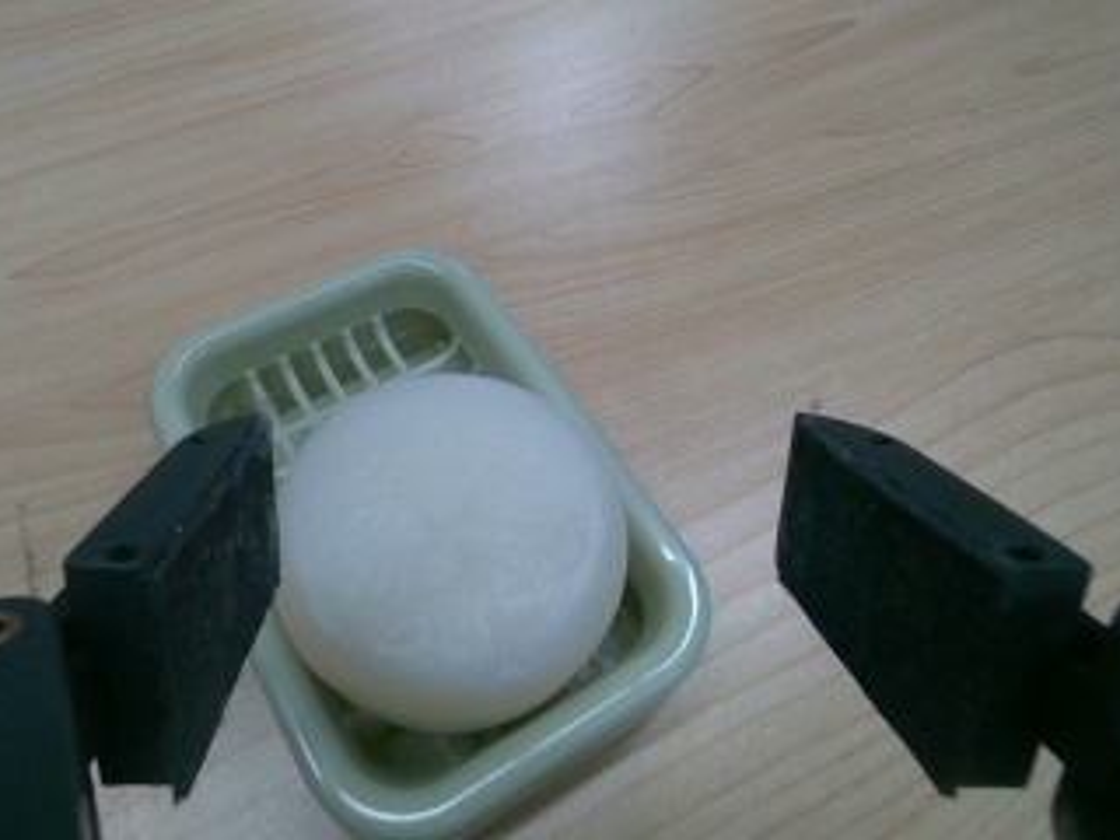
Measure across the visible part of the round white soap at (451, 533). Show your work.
Physical span ≈ 6.4 cm
Edge pixels: (451, 376), (451, 729)
Apparent span = 729 - 376 = 353 px
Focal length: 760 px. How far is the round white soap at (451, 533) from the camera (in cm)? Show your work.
Depth = focal length · physical span / apparent span = 760 · 6.4 / 353 = 13.8 cm
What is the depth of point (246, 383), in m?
0.187
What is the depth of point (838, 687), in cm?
17.0
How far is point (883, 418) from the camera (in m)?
0.206
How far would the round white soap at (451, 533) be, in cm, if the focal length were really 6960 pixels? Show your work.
Depth = focal length · physical span / apparent span = 6960 · 6.4 / 353 = 126.2 cm
